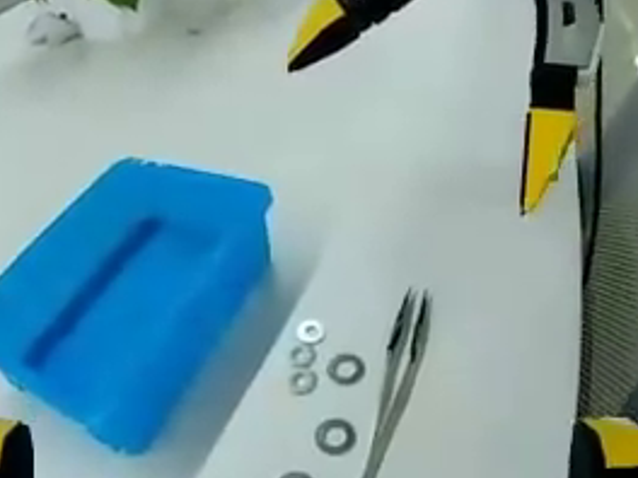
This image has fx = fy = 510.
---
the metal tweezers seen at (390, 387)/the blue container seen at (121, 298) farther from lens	The blue container.
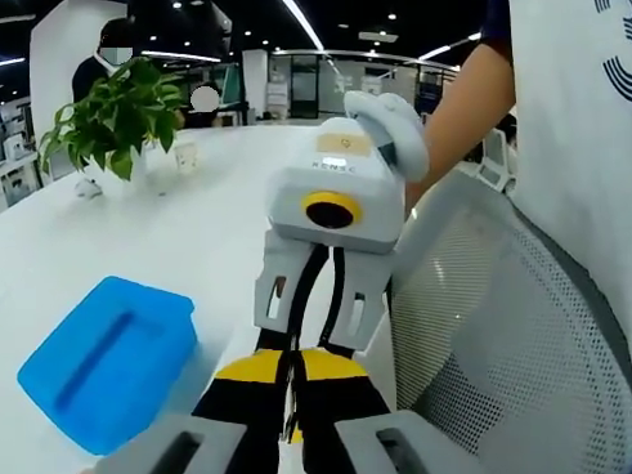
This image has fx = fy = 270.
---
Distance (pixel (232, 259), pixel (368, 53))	631.7 centimetres.
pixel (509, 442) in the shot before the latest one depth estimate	22.0 centimetres.
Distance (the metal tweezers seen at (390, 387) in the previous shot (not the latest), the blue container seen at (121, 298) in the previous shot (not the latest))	17.3 centimetres.
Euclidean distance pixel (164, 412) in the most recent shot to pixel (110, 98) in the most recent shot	60.0 centimetres.
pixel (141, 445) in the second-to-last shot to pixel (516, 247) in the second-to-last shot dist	25.0 centimetres.
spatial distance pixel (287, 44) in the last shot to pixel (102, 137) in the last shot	597.2 centimetres.
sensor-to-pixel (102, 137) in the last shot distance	41.7 centimetres.
